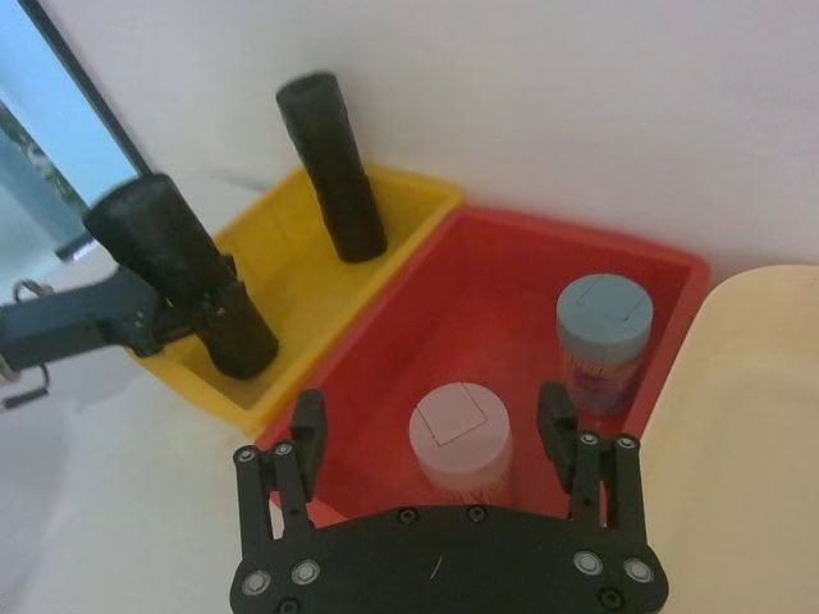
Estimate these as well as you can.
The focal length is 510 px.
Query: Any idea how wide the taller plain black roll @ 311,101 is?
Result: 4.1 cm
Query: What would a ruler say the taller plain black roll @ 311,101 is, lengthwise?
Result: 15.6 cm
